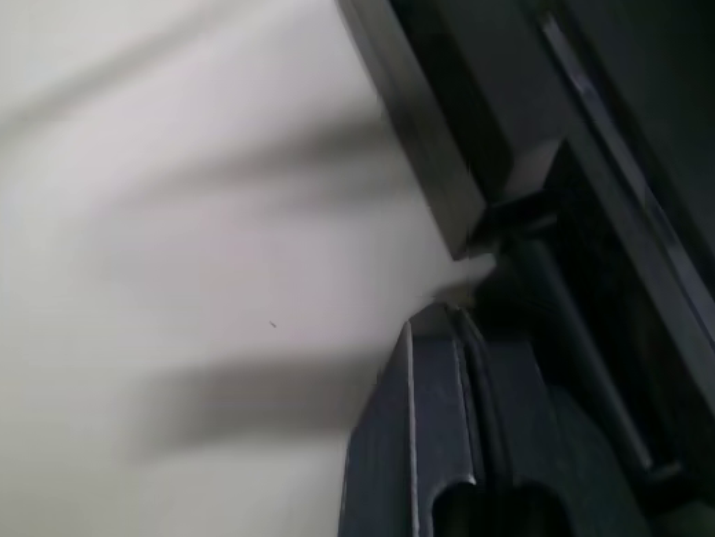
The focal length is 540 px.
* **farther from lens, the point at column 528, row 361 or the point at column 278, row 402:** point at column 278, row 402
* **camera depth of the point at column 473, row 488 (millimeters):** 60
* **range to the point at column 428, row 295 (millimeters):** 102
* **depth reading for the point at column 352, row 328 (millimeters):** 100
* **the point at column 476, row 530 or the point at column 413, row 245 farther away:** point at column 413, row 245
